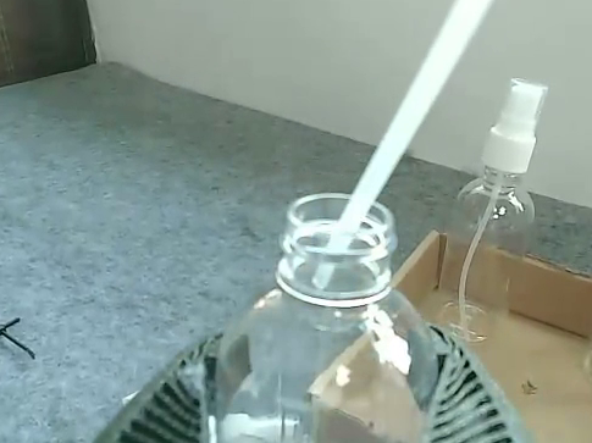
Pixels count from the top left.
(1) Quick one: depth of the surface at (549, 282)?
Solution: 12 inches
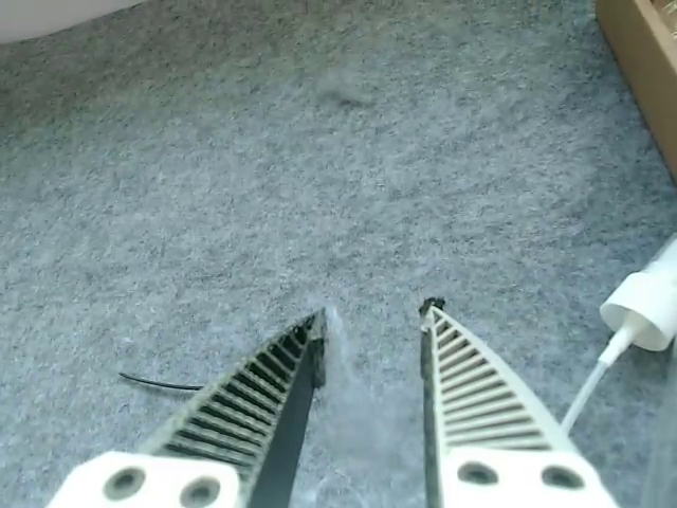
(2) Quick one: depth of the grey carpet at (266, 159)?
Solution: 11 inches
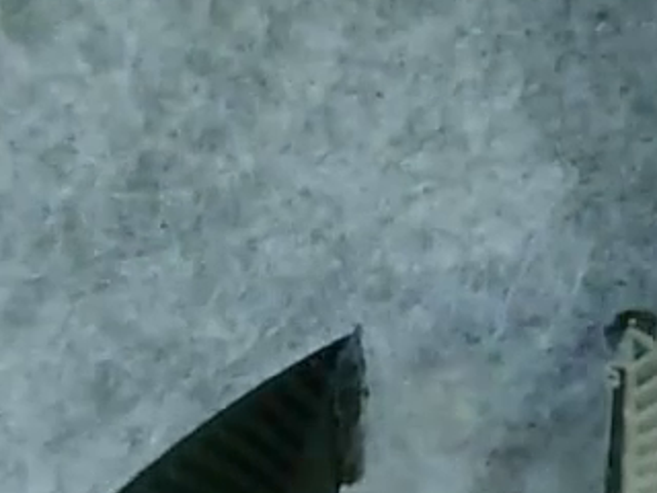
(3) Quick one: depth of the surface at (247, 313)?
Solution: 5 inches
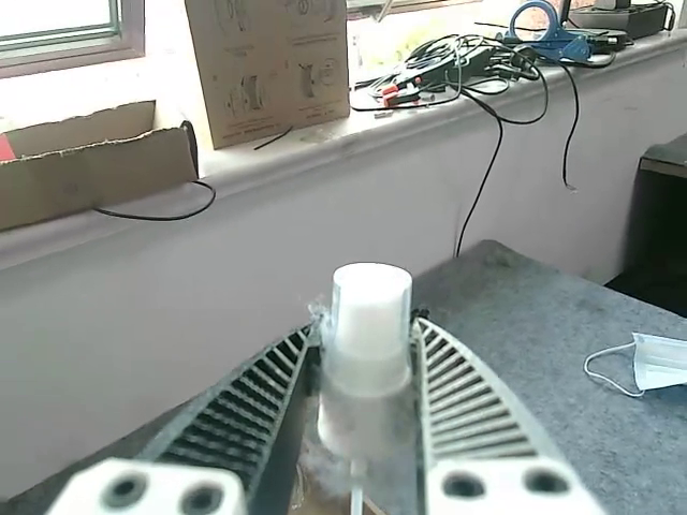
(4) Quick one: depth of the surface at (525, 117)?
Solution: 31 inches
